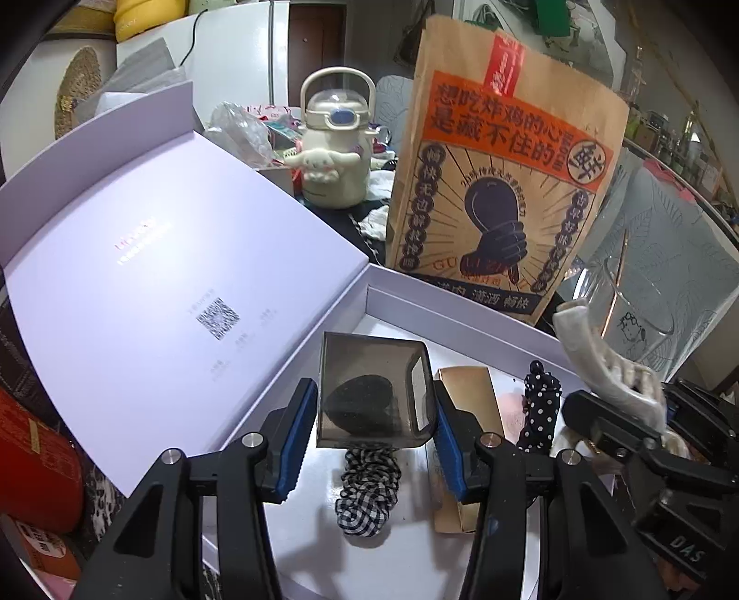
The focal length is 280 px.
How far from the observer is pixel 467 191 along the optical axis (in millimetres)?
165

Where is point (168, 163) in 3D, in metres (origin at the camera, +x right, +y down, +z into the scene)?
(-0.163, -0.121, 0.165)

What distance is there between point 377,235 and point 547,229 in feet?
0.657

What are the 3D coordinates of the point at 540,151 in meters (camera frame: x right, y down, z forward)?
(0.107, -0.101, 0.133)

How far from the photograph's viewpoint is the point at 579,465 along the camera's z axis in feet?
0.184

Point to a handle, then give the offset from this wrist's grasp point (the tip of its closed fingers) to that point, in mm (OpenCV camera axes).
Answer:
(372,96), offset (5, -316, 160)

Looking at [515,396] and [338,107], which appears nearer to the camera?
[515,396]

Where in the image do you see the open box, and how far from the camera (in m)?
(462,319), 0.204 m

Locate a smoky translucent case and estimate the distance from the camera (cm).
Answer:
(374, 393), 9.6 cm

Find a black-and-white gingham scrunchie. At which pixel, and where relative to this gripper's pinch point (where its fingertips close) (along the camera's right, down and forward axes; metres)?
(367, 494), offset (0.000, 0.062, -0.003)

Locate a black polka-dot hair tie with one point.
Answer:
[541,411]

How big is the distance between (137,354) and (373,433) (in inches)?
4.93

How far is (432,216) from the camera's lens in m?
0.181

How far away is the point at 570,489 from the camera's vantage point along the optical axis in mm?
49

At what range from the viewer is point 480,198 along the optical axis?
0.548ft

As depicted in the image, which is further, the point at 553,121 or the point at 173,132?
the point at 173,132

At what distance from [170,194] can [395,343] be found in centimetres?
18.8

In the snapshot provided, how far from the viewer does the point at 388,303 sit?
22.8 cm

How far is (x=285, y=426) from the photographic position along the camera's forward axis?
3.28 inches

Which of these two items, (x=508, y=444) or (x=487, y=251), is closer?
(x=508, y=444)

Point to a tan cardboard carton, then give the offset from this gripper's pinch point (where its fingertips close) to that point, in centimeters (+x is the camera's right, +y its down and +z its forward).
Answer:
(475, 393), offset (6.3, 1.3, 2.4)

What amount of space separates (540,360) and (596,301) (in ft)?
0.258

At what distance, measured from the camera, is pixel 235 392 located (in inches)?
5.08
